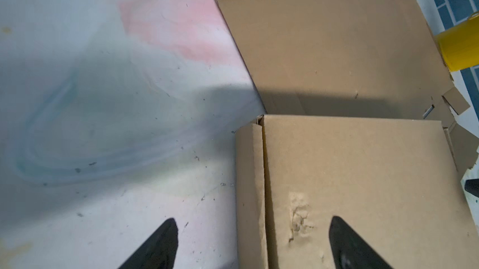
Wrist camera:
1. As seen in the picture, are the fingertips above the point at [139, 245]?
yes
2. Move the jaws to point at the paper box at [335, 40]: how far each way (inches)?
right 5.3 inches and up 2.1 inches
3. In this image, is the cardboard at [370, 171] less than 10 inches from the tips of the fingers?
yes
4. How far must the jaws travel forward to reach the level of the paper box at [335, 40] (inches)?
about 9.7 inches
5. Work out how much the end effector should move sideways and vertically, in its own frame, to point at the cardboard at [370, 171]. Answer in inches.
right 4.6 inches and down 1.5 inches
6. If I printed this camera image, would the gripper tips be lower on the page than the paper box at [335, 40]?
yes
